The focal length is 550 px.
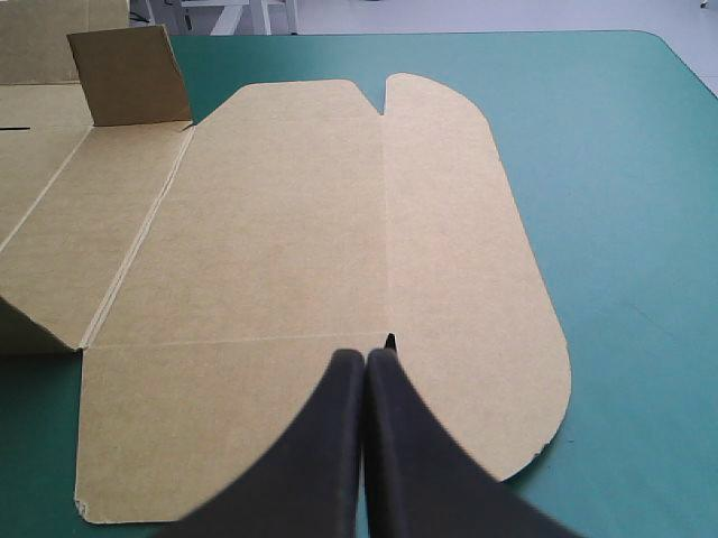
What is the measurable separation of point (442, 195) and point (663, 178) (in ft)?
0.585

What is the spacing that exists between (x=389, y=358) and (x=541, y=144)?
0.428m

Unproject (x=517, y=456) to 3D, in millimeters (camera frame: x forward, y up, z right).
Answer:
(272, -104, 78)

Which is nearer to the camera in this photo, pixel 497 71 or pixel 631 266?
pixel 631 266

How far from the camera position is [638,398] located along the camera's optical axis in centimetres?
29.6

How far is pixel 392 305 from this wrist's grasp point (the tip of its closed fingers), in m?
0.228

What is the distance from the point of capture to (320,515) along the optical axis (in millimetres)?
63

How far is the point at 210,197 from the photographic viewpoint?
44.5cm

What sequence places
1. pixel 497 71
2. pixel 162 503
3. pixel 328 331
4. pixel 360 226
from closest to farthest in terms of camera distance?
pixel 162 503 → pixel 328 331 → pixel 360 226 → pixel 497 71

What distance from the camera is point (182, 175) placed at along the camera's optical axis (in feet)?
1.543

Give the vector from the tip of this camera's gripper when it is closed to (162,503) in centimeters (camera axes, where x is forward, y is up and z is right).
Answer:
(13.6, -8.8, -9.1)

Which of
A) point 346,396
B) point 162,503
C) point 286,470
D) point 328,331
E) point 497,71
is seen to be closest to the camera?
point 286,470

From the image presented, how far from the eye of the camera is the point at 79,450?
28.0 centimetres

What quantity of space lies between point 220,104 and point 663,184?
416 millimetres

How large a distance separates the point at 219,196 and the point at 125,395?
187mm

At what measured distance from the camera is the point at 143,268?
38.2 cm

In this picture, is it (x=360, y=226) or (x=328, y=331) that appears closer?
(x=328, y=331)

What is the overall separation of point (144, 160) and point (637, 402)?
1.371 ft

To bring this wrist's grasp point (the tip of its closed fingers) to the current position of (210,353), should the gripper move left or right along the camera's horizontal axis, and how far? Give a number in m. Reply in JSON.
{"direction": "left", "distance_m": 0.087}

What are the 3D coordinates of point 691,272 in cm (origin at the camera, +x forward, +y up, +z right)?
(36.7, -2.0, 21.9)

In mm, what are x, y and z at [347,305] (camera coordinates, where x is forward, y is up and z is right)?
(350, -40, -7)

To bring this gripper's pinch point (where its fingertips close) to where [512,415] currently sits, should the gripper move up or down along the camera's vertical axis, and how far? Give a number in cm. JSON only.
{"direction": "down", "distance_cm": 5.7}

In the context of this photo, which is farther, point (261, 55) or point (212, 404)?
point (261, 55)

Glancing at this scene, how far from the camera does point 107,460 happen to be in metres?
0.275

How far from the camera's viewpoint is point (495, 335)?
329 mm

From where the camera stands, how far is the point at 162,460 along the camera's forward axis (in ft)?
0.900

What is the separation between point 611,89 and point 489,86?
12.2cm
